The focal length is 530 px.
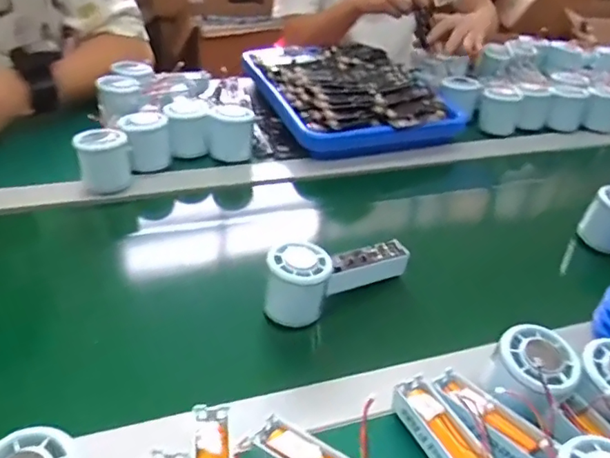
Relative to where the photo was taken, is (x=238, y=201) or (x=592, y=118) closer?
(x=238, y=201)

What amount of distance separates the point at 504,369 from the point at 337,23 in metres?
0.79

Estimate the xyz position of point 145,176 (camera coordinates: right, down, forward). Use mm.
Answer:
(-197, -64, 652)

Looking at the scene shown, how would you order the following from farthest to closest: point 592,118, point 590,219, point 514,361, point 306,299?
point 592,118 → point 590,219 → point 306,299 → point 514,361

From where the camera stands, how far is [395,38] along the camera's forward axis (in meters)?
1.15

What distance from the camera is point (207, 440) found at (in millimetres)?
348

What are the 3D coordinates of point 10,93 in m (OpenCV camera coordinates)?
(-0.374, -0.172, 0.672)

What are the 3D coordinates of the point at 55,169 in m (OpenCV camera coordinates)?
(-0.386, -0.092, 0.820)

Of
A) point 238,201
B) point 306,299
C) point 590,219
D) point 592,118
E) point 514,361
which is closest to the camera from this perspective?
point 514,361

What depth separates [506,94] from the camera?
789 millimetres

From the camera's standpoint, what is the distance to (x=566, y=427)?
37.8 cm

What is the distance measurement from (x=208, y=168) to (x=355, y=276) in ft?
0.96

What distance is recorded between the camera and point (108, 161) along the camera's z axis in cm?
61.5

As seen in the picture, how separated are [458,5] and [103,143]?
2.875ft

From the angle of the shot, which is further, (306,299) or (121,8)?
(121,8)

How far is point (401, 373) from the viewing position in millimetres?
442

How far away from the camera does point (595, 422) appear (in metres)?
0.38

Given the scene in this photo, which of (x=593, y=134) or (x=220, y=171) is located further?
(x=593, y=134)

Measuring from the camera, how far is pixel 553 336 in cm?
40.4

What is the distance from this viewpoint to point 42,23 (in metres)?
0.81

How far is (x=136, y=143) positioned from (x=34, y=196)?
0.435ft

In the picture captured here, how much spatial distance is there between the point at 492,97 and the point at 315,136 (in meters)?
0.29

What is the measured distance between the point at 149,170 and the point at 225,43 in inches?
72.41
